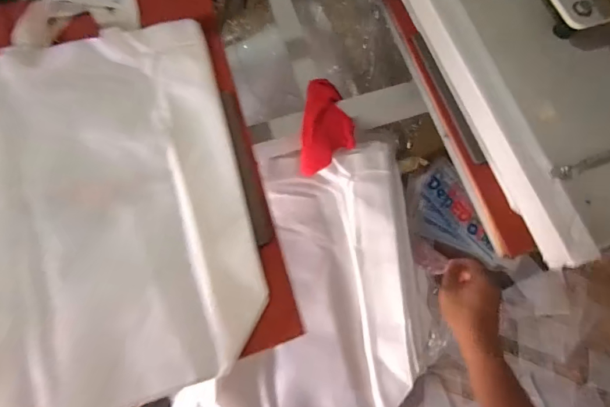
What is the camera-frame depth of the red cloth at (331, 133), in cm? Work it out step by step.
Opposite edges: (317, 78), (314, 174)
True span parallel to the image plane ≈ 16.9 cm
Apparent span = √((317 - 314)² + (174 - 78)²) = 96 px
Focal length ≈ 380 px
Depth = focal length × true span / apparent span = 380 × 16.9 / 96 = 66.9 cm
